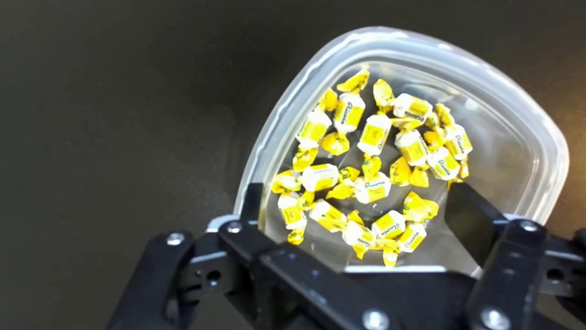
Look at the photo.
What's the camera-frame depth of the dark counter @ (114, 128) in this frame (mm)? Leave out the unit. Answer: 213
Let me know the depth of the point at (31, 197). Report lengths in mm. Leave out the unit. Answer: 223
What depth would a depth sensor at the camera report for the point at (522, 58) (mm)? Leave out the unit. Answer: 224
